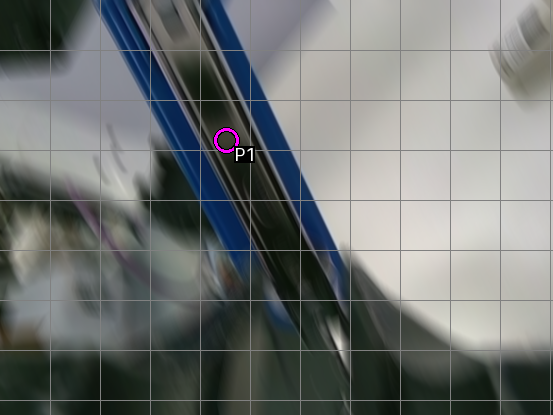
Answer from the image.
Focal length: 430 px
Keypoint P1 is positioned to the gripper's left.
